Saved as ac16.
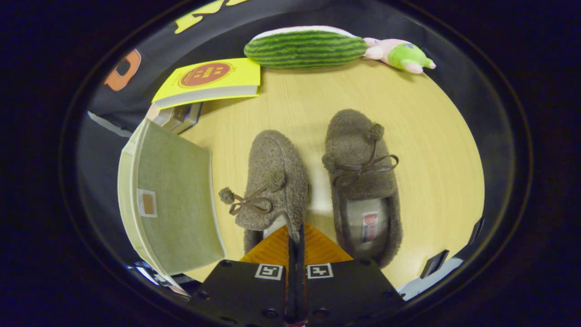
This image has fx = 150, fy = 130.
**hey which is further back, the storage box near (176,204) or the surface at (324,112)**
The surface at (324,112).

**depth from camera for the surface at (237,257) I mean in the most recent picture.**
About 209 mm.

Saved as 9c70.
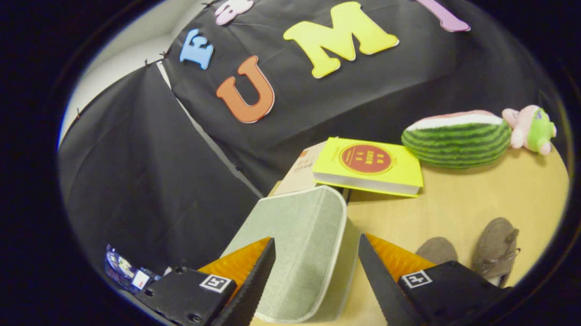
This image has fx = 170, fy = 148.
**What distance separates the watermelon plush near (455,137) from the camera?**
About 230 mm.

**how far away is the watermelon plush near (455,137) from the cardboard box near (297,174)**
About 453 mm.

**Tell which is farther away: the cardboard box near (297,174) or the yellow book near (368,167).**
The cardboard box.

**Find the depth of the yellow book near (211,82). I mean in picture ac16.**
About 230 mm.

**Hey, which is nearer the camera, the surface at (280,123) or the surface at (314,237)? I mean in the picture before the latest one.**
The surface at (314,237).

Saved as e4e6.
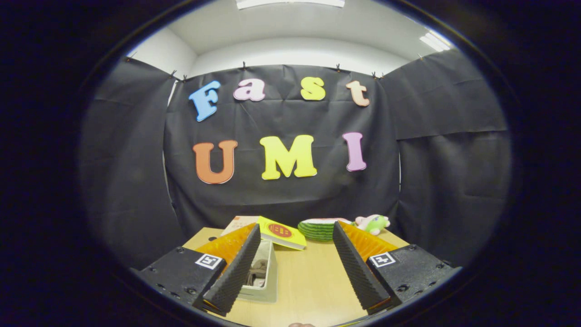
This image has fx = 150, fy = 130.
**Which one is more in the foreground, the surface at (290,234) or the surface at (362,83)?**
The surface at (290,234).

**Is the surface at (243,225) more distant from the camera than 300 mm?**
Yes.

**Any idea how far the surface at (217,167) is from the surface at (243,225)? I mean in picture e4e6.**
About 477 mm.

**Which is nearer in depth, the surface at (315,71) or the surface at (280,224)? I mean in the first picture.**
The surface at (280,224).

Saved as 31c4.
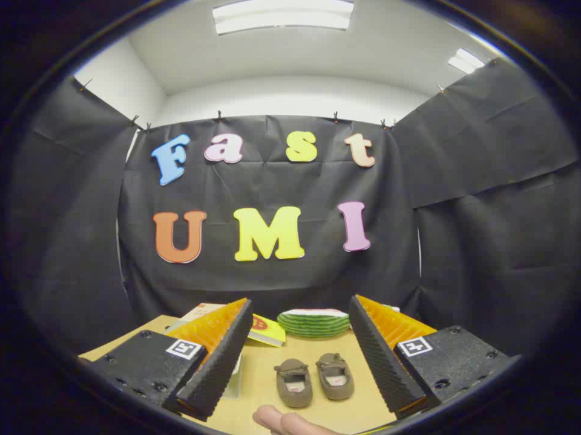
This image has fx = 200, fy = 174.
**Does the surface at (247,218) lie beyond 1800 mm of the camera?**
No.

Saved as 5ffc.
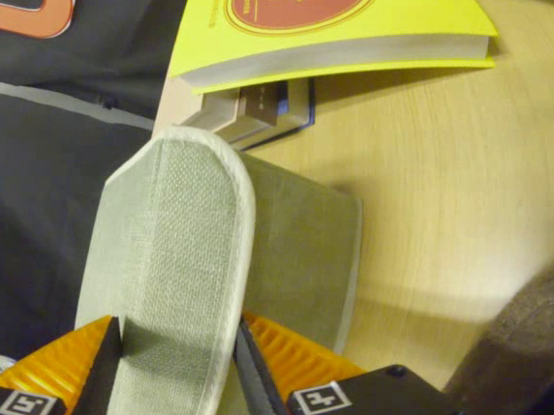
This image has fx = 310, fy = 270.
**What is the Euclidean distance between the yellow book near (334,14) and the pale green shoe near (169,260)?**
About 222 mm.

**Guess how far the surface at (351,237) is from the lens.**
About 234 mm.

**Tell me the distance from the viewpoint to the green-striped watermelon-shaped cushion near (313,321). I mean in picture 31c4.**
About 615 mm.

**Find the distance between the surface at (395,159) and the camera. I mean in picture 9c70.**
About 379 mm.

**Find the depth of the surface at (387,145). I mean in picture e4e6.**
About 963 mm.

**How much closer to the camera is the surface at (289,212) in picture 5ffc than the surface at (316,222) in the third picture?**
498 mm.

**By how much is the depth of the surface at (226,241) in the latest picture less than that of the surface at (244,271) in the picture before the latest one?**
802 mm.

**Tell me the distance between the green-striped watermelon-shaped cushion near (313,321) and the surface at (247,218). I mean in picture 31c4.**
About 660 mm.

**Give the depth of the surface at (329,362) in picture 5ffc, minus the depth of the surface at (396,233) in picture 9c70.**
-182 mm.

